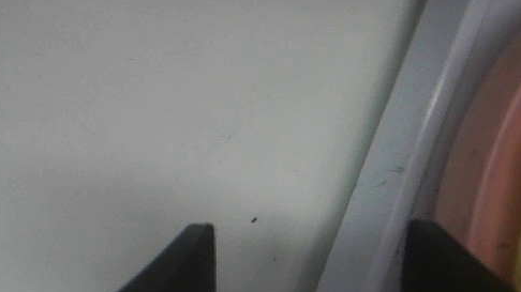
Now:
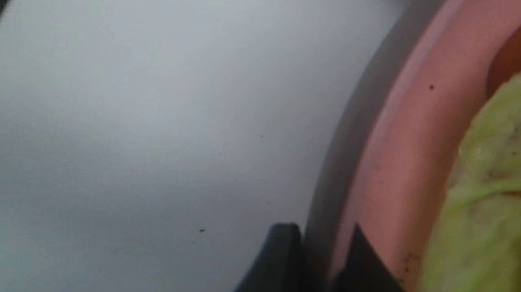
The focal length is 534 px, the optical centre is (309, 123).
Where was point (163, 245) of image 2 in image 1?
out of view
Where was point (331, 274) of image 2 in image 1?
on the gripper
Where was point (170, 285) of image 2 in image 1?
out of view
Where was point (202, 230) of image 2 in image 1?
out of view
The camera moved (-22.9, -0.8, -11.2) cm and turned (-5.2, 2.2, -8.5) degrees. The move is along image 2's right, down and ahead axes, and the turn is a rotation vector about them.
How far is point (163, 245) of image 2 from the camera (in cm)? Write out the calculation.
Same point in image 1: out of view, so can't triangulate
Depth: about 22.4 cm
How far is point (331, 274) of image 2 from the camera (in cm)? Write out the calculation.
Same point in image 1: it moves with the camera, so can't triangulate
Depth: about 9.5 cm
